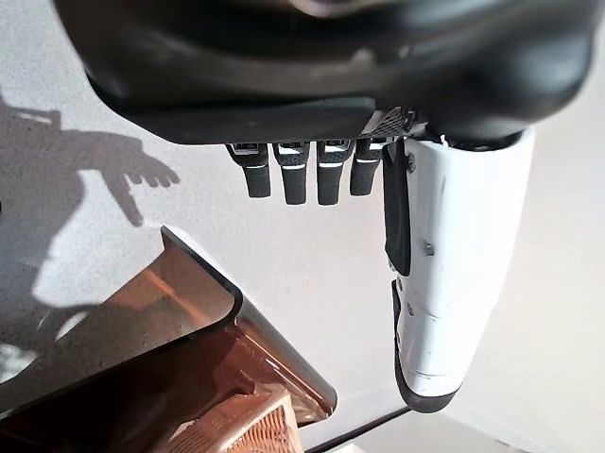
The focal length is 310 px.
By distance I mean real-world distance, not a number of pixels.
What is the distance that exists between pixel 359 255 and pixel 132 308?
664mm

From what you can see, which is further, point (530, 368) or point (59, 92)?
point (530, 368)

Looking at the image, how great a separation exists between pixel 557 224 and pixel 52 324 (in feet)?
4.08

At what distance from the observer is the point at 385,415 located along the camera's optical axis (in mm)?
1318

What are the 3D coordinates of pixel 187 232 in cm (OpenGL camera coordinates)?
(-23.3, -1.8, -57.0)

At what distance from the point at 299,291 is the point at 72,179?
0.55m

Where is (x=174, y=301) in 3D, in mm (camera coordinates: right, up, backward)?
(-259, -148, -574)

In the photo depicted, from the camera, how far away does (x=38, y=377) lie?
438 millimetres

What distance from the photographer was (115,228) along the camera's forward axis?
1.587 feet

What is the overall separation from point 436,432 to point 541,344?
52.9 cm

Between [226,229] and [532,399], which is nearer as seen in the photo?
[226,229]

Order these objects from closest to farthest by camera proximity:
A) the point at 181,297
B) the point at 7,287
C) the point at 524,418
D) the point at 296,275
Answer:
the point at 7,287 → the point at 181,297 → the point at 296,275 → the point at 524,418

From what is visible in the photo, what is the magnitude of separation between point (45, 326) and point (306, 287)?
546 mm

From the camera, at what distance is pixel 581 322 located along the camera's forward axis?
0.95m

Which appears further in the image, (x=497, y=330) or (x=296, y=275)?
(x=497, y=330)

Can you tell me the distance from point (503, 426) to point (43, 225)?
1545mm

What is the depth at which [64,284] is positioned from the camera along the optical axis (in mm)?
446

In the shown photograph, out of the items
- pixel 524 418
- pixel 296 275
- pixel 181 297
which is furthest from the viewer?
pixel 524 418

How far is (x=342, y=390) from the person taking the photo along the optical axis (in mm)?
1056

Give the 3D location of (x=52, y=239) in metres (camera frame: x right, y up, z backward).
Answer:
(-0.366, -0.023, -0.428)

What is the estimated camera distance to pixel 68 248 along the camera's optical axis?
0.44 meters

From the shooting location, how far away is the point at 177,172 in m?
0.54

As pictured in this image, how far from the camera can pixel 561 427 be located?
103.5 centimetres
